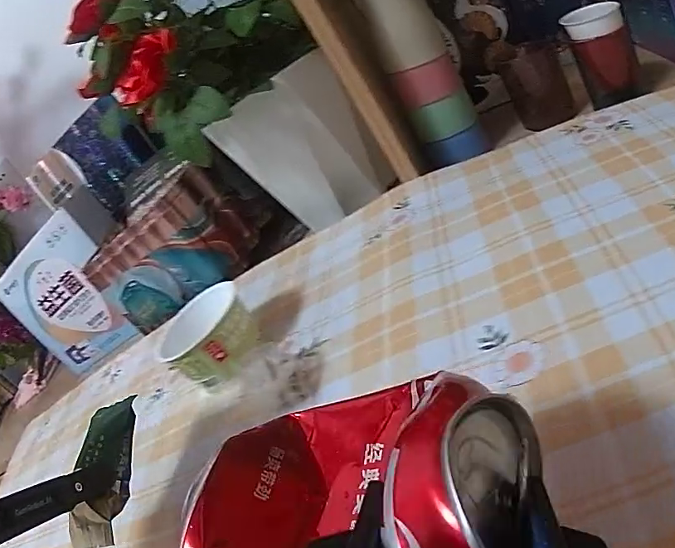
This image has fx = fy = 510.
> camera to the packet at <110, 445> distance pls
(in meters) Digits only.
0.280
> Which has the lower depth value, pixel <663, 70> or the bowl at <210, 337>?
bowl at <210, 337>
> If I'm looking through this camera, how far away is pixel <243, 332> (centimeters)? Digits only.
39.9
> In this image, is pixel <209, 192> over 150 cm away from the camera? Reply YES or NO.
NO.
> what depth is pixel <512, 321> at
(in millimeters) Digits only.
275
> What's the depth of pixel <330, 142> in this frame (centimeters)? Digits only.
53.1
